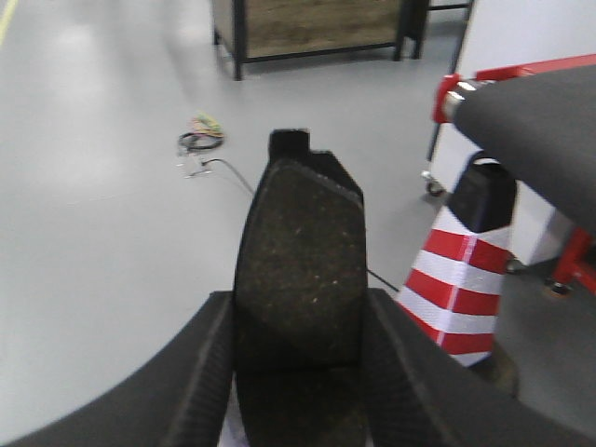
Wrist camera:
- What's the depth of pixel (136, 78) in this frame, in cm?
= 267.5
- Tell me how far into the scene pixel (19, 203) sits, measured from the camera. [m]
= 1.752
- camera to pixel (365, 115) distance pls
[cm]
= 243.0
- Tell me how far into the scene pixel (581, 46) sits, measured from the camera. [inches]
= 43.6
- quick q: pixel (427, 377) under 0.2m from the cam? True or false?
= True
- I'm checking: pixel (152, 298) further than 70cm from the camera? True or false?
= True
